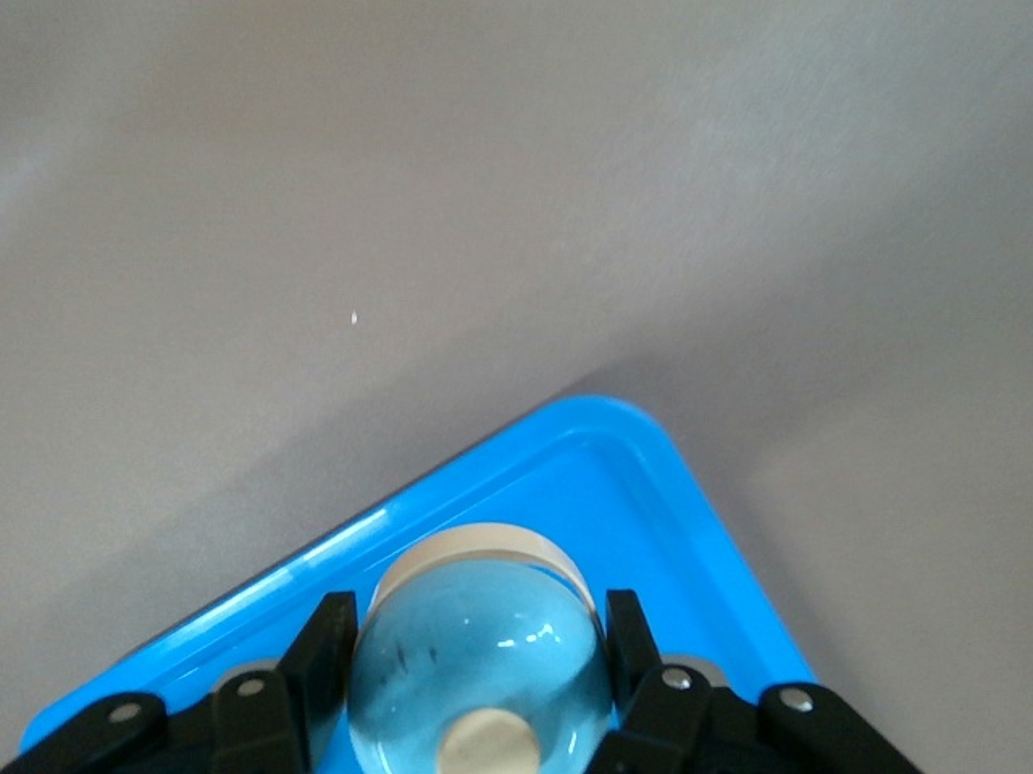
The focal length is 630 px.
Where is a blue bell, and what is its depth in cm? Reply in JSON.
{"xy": [486, 661], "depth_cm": 12.2}
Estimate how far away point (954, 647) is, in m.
0.276
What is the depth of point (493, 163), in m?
0.266
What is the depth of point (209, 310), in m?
0.282
